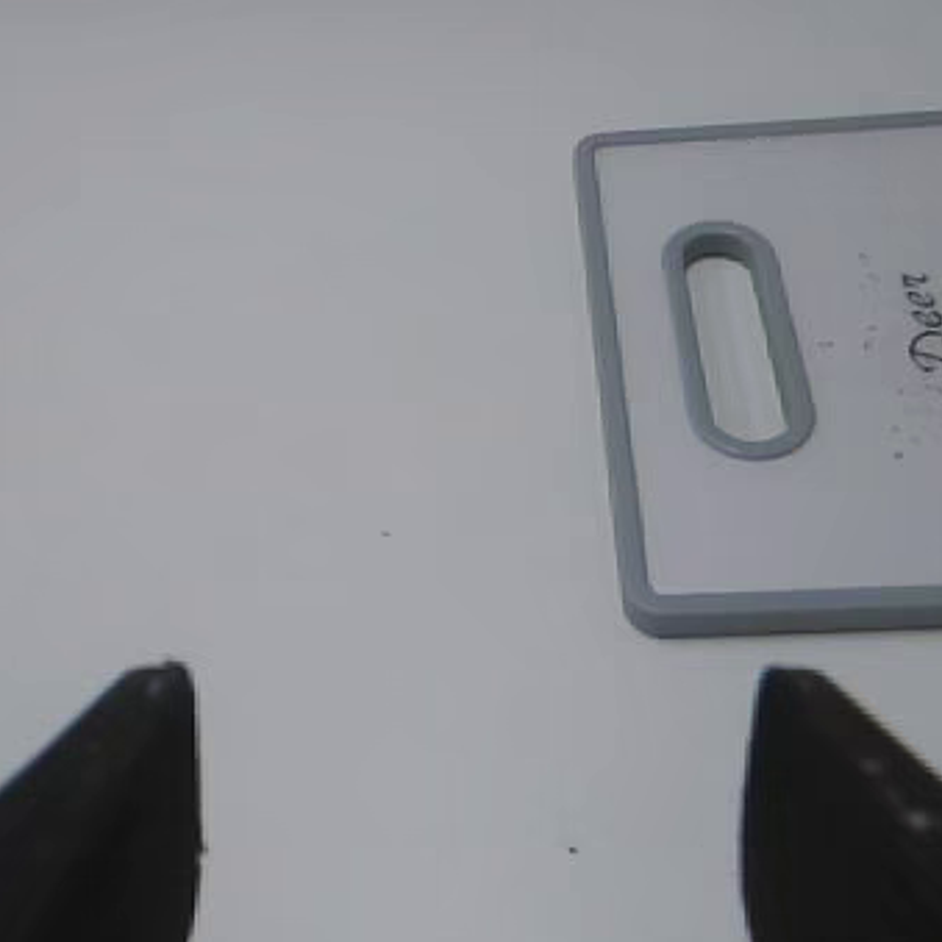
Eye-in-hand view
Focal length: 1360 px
**Sideways, where's the board located at (885, 587) compared to the fingertips in millimetres? Tell me briefly.**
125 mm to the right, approximately.

**how far is the board located at (885, 587) in front of gripper along the direction its pointing
Use millimetres. Tell me briefly.**
254 mm forward.

